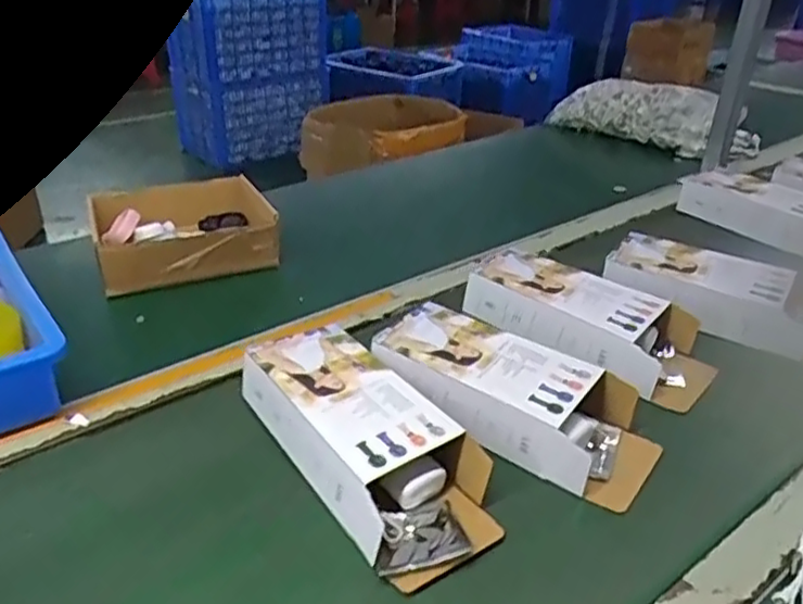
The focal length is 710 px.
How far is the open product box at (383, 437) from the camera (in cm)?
58.0
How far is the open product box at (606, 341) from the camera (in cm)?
74.9
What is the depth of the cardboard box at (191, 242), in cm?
90.9
